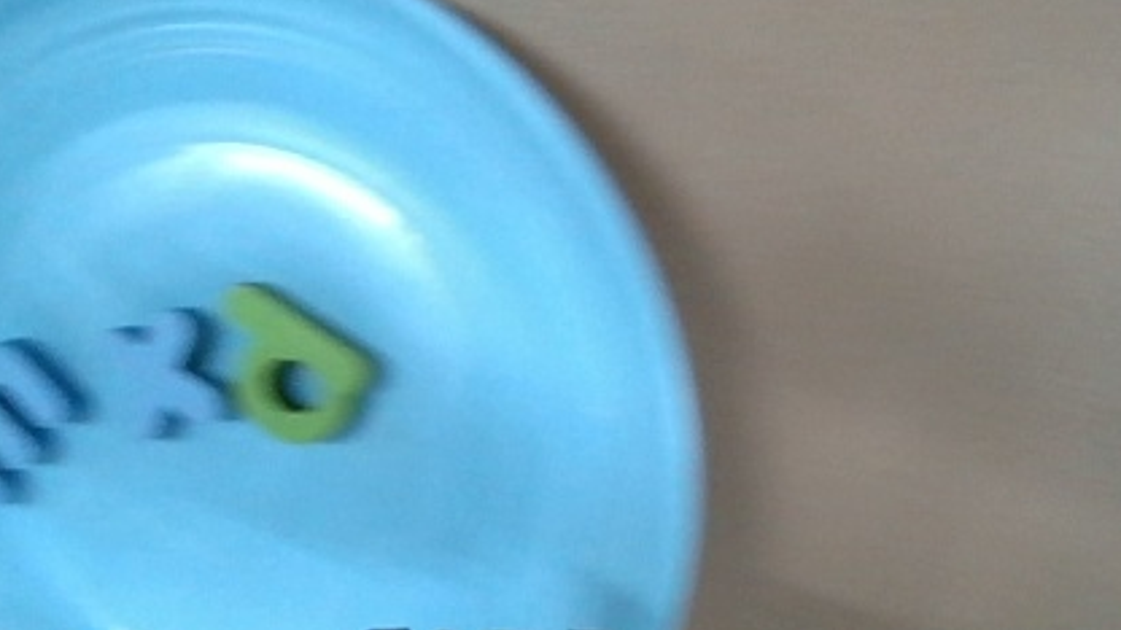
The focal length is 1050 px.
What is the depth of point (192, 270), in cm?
21.3
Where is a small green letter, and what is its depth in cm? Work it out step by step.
Location: (300, 386)
Opposite edges: (248, 418), (315, 320)
Apparent span = √((315 − 248)² + (418 − 320)²) = 119 px
True span ≈ 2.4 cm
Depth = focal length × true span / apparent span = 1050 × 2.4 / 119 = 21.2 cm
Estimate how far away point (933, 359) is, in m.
0.20
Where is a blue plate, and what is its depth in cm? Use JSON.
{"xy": [41, 553], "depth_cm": 23.3}
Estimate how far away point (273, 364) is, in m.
0.21
